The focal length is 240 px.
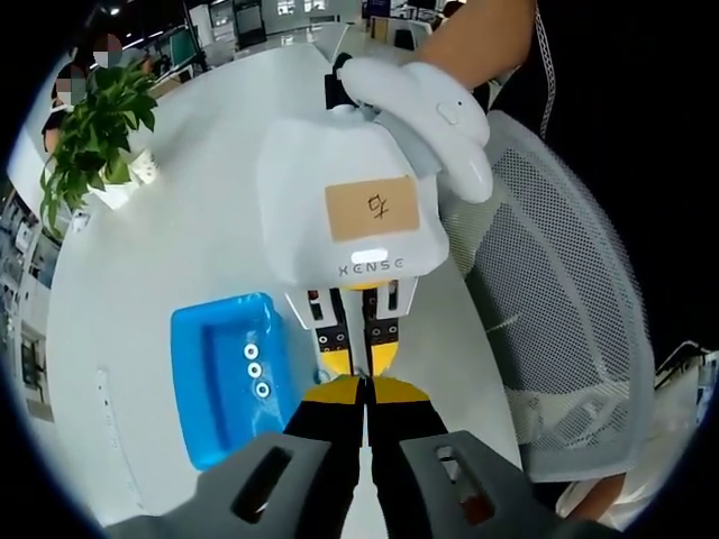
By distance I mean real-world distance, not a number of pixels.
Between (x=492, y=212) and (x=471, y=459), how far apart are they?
28.0cm

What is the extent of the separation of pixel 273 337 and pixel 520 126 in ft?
1.087

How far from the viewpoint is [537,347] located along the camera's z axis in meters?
0.207

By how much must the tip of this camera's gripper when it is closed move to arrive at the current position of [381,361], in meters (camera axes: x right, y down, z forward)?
(0.010, 0.011, 0.056)

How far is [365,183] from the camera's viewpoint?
0.207 feet

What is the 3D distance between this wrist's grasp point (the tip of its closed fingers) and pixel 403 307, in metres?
0.059

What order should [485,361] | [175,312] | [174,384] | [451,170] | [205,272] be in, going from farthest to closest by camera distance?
[205,272]
[485,361]
[175,312]
[174,384]
[451,170]

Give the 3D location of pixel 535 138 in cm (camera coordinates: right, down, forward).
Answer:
(18.2, -13.9, 17.2)

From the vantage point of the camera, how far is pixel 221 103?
49.4 cm

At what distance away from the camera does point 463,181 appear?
0.067m

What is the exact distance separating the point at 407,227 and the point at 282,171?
0.043 m

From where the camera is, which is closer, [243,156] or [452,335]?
[452,335]

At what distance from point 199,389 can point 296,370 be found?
115 mm

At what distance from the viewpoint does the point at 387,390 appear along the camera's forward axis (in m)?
0.094

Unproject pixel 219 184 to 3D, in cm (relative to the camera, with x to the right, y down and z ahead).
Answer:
(-24.4, -14.4, 32.9)

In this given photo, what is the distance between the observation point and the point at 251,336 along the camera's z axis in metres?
0.227

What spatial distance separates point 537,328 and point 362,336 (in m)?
0.201

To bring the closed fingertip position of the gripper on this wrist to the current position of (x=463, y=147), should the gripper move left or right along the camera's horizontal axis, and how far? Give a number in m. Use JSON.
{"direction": "right", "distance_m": 0.026}

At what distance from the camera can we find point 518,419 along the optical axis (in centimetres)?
20.5

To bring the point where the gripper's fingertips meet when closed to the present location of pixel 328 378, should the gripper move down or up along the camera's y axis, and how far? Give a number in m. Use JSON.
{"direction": "down", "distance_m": 0.050}

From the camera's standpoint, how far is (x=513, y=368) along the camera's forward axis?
23.0 centimetres

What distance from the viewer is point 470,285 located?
0.294 meters

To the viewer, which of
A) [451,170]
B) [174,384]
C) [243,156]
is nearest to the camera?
[451,170]

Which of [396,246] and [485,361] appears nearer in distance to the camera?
[396,246]

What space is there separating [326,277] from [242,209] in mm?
299

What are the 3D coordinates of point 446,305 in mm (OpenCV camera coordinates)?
(92, 40, 250)

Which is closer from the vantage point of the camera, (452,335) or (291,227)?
(291,227)
